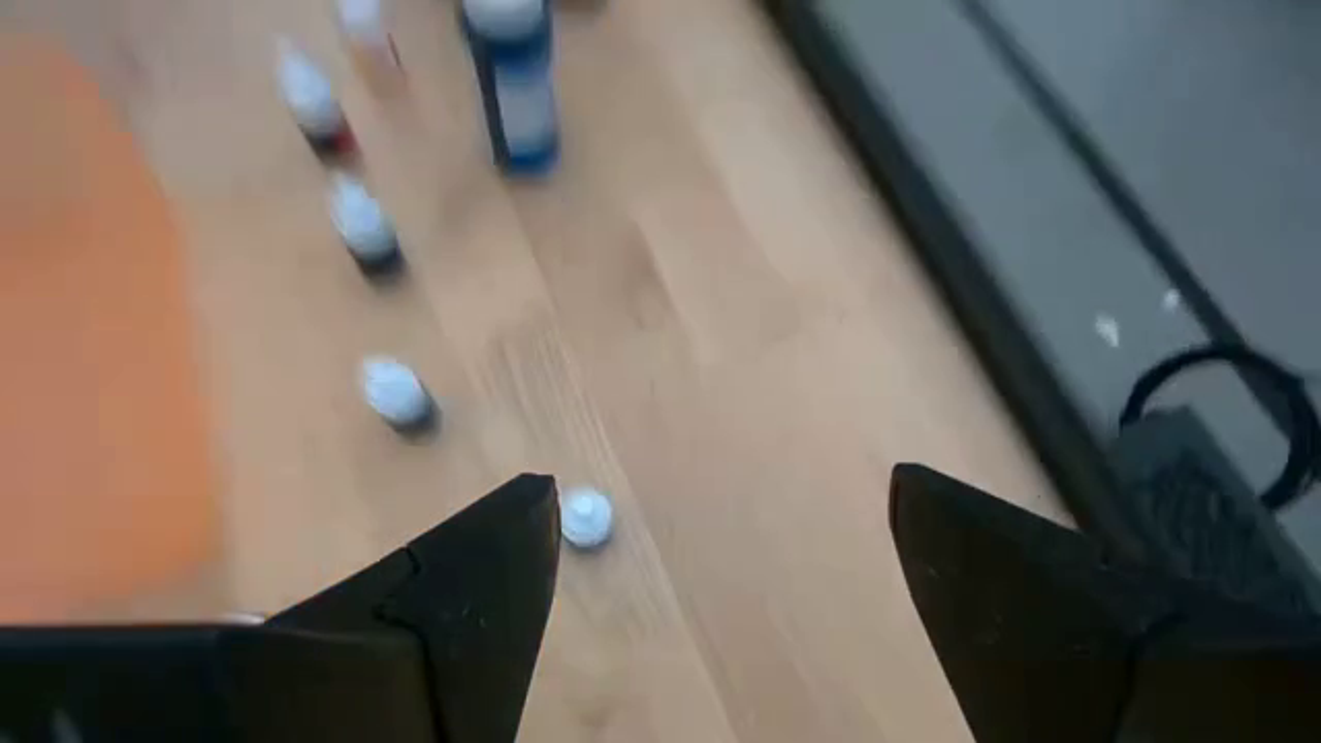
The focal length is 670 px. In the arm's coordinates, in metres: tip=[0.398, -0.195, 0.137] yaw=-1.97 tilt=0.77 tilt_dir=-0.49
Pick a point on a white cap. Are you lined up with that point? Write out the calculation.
White cap: at (585, 504)
Where the gripper would land, going straight down: (658, 585)
Gap right in the image ≈ -0.027 m
Gap up in the image ≈ 0.026 m
Image right, in the arm's axes = (cos(yaw), sin(yaw)) = (cos(-1.97), sin(-1.97)) = (-0.389, -0.921)
Image up, in the arm's axes = (-sin(yaw), cos(yaw)) = (0.921, -0.389)
Move = gap right × image right + gap up × image up = -0.027 × (-0.389, -0.921) + 0.026 × (0.921, -0.389) = (0.034, 0.015) m
Goal = tip + move = (0.398, -0.195) + (0.034, 0.015) = (0.432, -0.180) m
Length of the move = √(0.034² + 0.015²) = 0.037 m
Lined up (within 0.02 m)? 0.037 ≥ 0.02, so no
